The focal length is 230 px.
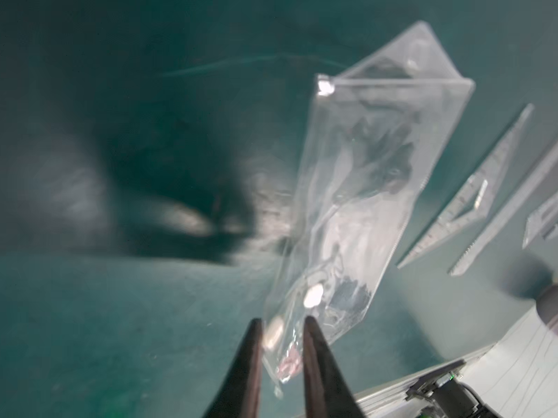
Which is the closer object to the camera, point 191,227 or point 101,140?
point 101,140

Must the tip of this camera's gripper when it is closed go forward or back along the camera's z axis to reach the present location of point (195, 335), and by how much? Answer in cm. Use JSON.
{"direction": "forward", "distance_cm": 2.5}

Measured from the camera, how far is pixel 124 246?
8.0 centimetres

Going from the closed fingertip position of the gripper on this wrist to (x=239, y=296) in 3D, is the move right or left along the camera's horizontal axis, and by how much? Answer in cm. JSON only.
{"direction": "left", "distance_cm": 2.1}

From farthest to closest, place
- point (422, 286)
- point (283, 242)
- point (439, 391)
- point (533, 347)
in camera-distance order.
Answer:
1. point (533, 347)
2. point (439, 391)
3. point (422, 286)
4. point (283, 242)

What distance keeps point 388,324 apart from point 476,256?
10.3 cm

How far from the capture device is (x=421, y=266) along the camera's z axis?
0.604 ft

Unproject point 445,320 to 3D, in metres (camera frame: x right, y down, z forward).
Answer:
(0.216, 0.135, 0.303)

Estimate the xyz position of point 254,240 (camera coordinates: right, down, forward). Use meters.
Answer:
(-0.011, 0.013, 0.102)

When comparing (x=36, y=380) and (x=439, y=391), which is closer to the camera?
(x=36, y=380)

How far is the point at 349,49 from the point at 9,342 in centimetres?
14.8

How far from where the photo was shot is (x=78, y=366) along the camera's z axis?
0.332ft

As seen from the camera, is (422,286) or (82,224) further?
(422,286)

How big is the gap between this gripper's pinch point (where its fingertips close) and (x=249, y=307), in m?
0.034

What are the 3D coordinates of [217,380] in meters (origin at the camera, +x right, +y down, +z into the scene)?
(-0.039, 0.104, 0.154)

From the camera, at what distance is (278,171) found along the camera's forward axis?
0.088 m

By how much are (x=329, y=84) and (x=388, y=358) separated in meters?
0.325

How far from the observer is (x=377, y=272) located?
0.523ft

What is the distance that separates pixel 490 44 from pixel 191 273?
15.2 centimetres

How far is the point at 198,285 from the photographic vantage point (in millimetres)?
103

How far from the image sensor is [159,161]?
0.070 m

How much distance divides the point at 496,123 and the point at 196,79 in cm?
15.3

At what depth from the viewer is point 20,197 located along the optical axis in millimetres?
62

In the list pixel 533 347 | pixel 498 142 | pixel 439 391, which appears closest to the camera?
pixel 498 142

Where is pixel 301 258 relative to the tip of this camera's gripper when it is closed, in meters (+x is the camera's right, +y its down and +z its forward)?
(0.010, -0.025, 0.022)

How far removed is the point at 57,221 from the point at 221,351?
106mm

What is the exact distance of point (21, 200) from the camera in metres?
0.063
